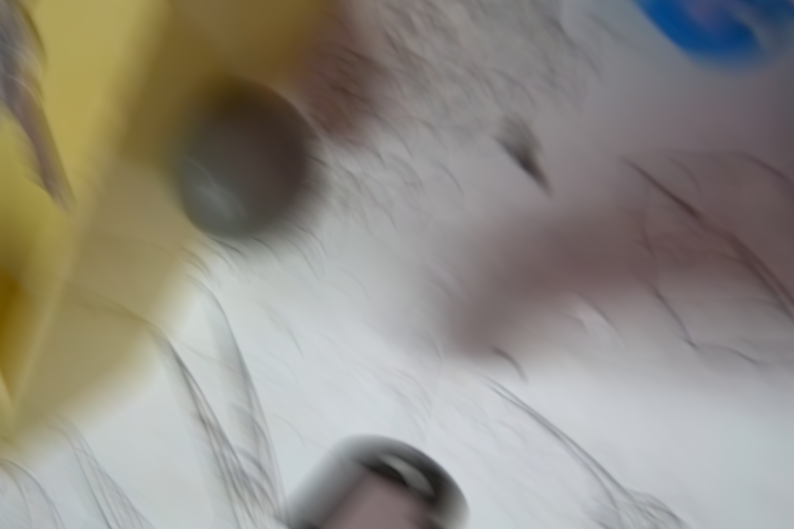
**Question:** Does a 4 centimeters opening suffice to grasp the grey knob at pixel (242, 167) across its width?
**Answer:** yes

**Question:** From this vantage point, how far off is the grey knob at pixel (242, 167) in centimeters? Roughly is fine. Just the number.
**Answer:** 12

